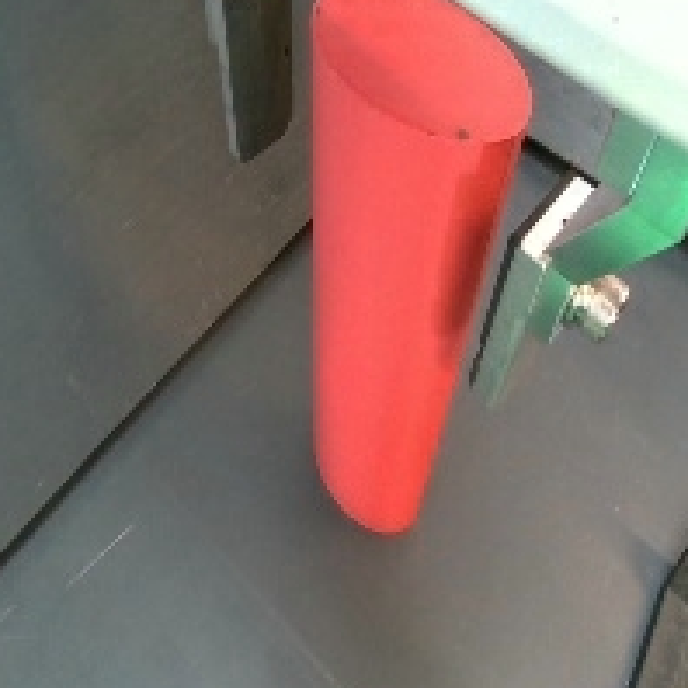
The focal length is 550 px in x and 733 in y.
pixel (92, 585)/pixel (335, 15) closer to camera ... Pixel (335, 15)
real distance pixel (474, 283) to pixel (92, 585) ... 6.8 inches
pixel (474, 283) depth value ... 5.4 inches
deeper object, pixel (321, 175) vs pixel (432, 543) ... Pixel (432, 543)
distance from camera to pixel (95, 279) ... 8.9 inches
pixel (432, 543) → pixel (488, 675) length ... 1.6 inches
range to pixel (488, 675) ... 8.0 inches
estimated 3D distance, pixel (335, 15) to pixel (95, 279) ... 5.9 inches
